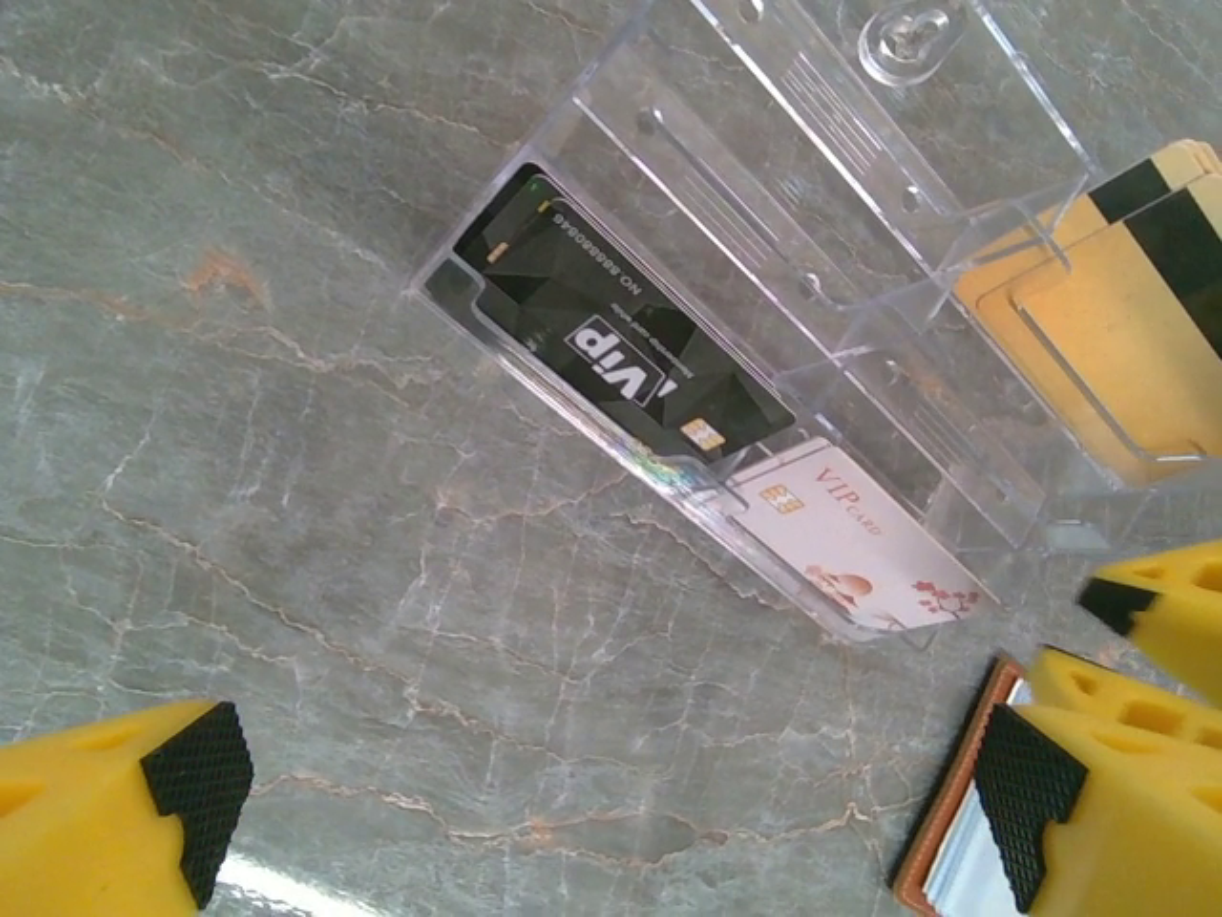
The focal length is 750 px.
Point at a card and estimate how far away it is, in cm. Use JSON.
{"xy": [566, 291], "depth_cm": 18.9}
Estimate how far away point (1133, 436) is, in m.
0.209
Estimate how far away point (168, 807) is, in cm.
7.9
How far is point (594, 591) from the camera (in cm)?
23.2
